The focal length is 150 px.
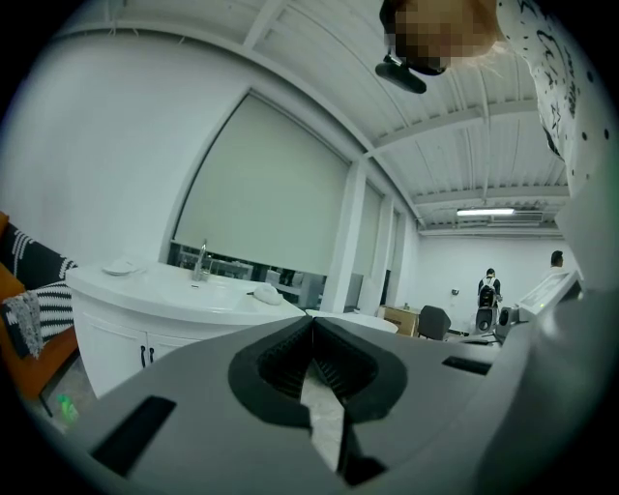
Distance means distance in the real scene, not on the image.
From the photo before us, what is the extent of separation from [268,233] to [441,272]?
4150 millimetres

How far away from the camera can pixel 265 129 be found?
1.099m

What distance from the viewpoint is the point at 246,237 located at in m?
1.105

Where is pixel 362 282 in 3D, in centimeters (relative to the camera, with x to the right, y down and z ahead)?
(88.4, 59.2, 242.1)

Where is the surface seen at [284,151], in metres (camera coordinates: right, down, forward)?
(-0.253, -0.939, 1.240)

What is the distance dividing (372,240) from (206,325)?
235.6 centimetres

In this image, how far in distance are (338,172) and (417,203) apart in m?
2.067

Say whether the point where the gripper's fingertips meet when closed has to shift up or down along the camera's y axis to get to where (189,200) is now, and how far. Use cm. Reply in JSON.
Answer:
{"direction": "up", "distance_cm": 39.4}

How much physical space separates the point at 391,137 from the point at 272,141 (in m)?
1.480

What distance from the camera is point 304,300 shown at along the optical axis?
186.7 cm

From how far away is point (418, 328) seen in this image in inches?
61.79

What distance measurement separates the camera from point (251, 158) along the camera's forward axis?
1068mm

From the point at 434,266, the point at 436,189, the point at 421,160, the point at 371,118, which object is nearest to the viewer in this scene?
the point at 371,118

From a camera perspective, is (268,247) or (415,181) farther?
(415,181)

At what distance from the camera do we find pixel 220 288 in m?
0.762

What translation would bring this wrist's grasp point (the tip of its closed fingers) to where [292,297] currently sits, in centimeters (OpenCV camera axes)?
(-26.4, 61.5, 182.8)

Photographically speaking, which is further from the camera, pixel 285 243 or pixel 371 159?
pixel 371 159

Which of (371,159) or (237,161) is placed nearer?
(237,161)

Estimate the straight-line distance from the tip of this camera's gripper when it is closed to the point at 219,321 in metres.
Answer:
0.503

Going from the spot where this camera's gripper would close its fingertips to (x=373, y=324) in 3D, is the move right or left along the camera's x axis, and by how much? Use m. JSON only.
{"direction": "right", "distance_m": 0.660}

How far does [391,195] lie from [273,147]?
7.080 feet

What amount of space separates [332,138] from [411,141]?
0.991m

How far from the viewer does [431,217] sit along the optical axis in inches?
120.86

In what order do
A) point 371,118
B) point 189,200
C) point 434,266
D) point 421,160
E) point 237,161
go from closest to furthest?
point 189,200
point 237,161
point 371,118
point 421,160
point 434,266

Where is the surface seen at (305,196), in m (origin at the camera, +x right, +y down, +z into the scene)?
(-0.061, -0.525, 1.418)

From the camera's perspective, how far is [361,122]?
144.6 centimetres

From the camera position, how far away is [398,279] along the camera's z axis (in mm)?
2732
